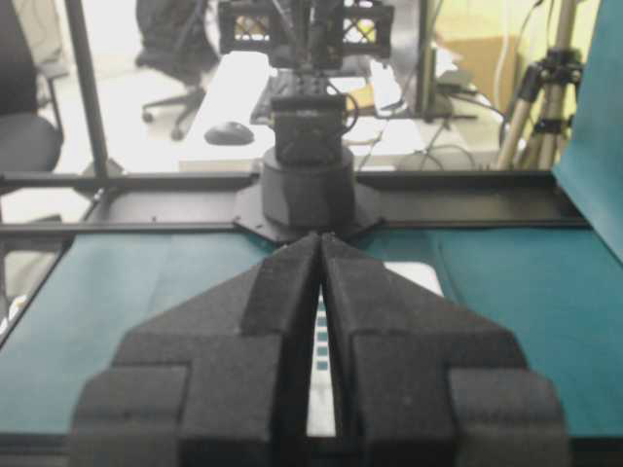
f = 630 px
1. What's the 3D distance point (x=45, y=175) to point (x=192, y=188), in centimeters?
19.5 centimeters
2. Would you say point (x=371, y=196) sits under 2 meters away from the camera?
yes
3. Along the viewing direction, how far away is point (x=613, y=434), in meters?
0.471 meters
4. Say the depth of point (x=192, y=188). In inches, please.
33.6 inches
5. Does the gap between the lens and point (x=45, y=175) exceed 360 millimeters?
yes
